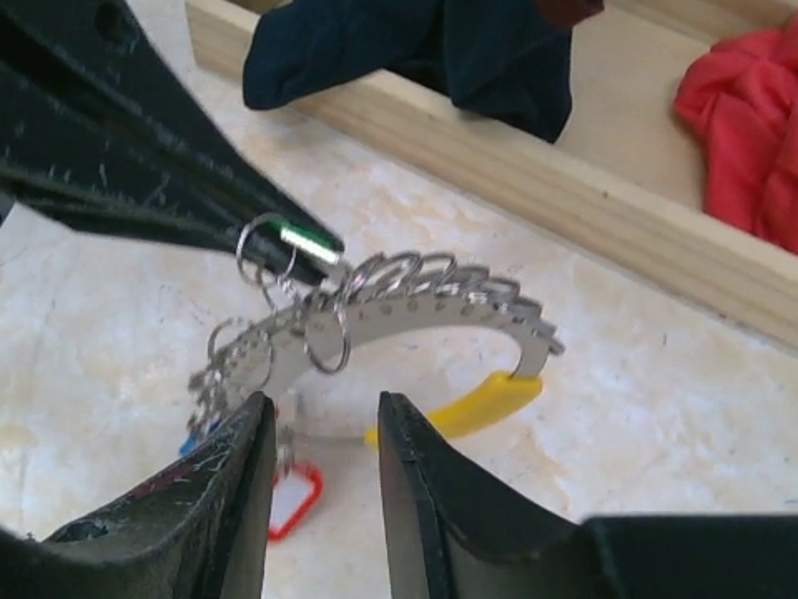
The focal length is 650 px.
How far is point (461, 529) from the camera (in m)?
0.073
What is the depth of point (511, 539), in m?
0.068
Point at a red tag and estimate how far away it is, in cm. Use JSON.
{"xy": [298, 490], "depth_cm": 28.9}
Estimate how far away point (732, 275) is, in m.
0.338
